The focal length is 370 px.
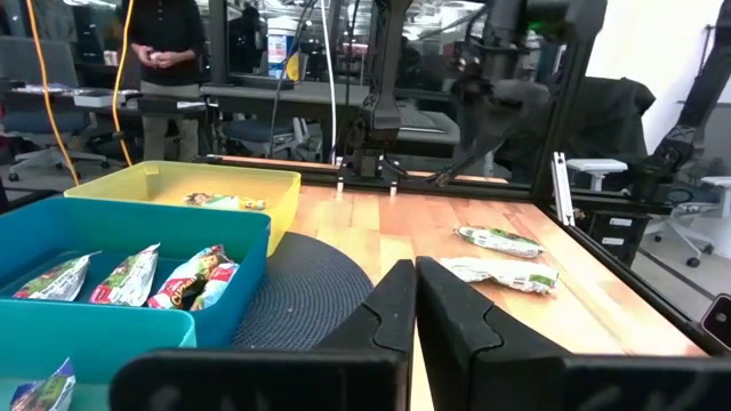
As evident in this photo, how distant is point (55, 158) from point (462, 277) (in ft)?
14.283

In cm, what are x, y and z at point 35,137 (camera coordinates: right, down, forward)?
(-287.4, -62.1, 315.7)

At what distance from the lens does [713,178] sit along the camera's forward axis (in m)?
2.329

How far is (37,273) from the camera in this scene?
1.280 ft

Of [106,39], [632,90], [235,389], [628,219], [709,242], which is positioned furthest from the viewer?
[106,39]

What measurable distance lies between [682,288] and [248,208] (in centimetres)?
272.4

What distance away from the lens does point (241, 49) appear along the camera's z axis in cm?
118.4

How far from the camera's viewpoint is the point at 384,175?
780 mm

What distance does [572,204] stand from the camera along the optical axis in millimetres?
763

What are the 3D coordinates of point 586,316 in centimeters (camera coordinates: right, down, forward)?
(24.3, 12.0, 40.9)

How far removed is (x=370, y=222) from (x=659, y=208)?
626 mm

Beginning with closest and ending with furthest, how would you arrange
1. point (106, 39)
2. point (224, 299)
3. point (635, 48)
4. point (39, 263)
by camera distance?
point (224, 299), point (39, 263), point (635, 48), point (106, 39)

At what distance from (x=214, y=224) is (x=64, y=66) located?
11.554 feet

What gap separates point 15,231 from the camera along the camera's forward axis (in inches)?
14.74

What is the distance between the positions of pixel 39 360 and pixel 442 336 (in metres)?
0.322

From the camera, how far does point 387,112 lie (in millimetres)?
696

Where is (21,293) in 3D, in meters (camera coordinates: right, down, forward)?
(-0.298, 0.073, 0.314)

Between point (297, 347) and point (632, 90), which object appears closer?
point (297, 347)

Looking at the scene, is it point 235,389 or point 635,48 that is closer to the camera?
point 235,389

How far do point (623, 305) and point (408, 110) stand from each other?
3.644 feet

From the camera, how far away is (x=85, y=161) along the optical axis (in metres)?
3.537

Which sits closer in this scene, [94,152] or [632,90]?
[632,90]

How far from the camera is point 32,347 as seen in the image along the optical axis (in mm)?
257
